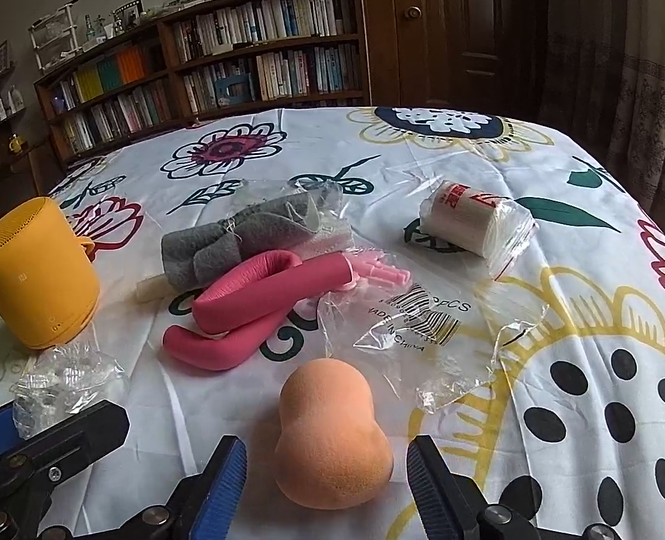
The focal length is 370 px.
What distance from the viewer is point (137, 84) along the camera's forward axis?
1.423m

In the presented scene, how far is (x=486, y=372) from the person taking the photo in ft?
0.476

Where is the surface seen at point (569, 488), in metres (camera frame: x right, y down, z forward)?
(0.093, 0.078, 0.102)

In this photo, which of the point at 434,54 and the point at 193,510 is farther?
the point at 434,54

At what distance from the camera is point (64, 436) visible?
8.8 cm

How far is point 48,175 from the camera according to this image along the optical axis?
154.6 cm

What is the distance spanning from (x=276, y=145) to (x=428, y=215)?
22.8 cm

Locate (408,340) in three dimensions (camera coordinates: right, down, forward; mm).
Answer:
(32, 29, 150)

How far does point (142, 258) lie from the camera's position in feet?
0.806

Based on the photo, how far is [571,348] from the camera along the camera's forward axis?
6.01 inches

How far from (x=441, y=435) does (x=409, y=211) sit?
0.162 m

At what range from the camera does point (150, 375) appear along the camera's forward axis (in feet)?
0.537

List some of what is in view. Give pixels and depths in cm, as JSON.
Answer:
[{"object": "flowered tablecloth", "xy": [628, 405], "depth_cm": 12.3}, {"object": "orange egg-shaped sponge", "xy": [333, 435], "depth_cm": 10.1}, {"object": "wrapped white roll", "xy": [471, 218], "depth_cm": 19.4}]

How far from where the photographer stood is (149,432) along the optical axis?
139mm

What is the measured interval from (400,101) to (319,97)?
385 millimetres

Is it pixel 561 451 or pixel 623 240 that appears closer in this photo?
pixel 561 451

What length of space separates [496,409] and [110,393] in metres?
0.154

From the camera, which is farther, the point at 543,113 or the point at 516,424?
the point at 543,113
